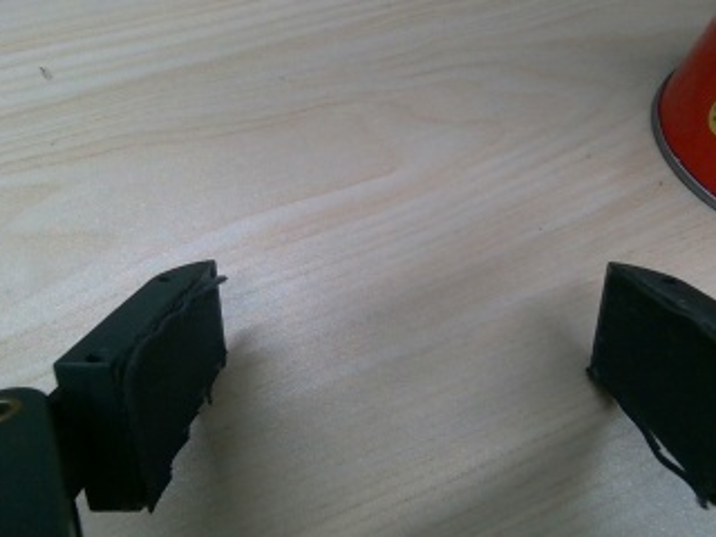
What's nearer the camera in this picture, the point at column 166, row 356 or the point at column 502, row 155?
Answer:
point at column 166, row 356
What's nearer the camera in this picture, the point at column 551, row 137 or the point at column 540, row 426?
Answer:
point at column 540, row 426
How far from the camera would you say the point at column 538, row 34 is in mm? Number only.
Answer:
152
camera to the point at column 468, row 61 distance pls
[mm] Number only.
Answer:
146
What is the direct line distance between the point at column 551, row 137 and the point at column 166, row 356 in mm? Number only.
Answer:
113
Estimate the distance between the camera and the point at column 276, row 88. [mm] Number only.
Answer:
142
